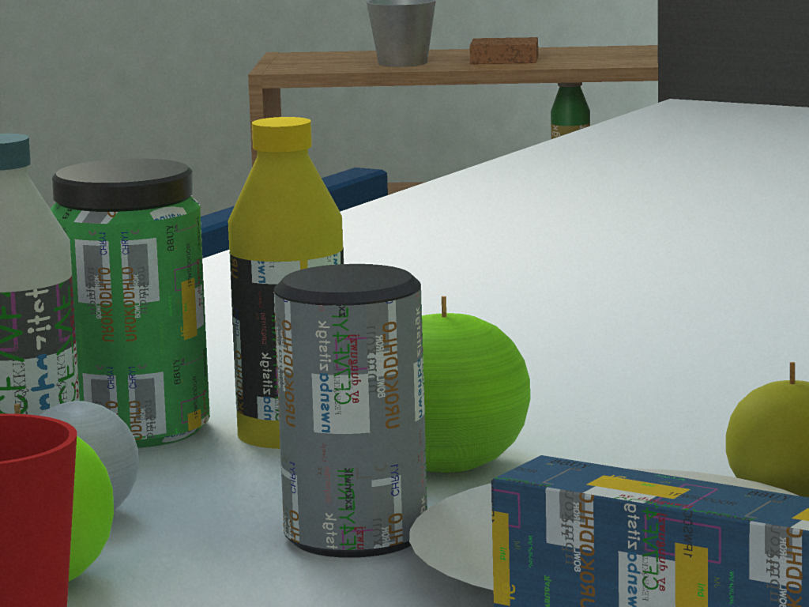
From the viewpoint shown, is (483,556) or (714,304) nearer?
(483,556)

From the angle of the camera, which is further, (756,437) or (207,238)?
(207,238)

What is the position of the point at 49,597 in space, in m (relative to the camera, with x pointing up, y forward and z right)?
(-0.115, 1.029, -0.139)

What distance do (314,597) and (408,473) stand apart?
3.14 inches

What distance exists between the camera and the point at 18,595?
101.9 centimetres

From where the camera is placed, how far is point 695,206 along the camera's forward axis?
6.344 feet

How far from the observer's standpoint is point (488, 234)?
1.859 metres

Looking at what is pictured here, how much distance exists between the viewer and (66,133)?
5.183m

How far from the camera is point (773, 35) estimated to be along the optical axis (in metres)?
2.358

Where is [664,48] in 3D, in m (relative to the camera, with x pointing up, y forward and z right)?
(0.233, 2.416, 0.238)

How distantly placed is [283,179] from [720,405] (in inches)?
10.60

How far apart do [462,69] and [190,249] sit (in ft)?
5.829

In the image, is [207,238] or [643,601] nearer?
[643,601]

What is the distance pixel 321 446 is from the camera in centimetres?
116.9

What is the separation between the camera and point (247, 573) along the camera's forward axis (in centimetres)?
116.5

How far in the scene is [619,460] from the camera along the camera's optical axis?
131.7 centimetres

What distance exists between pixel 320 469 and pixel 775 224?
767 millimetres

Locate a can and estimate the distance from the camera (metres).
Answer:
[351, 408], 1.162 metres
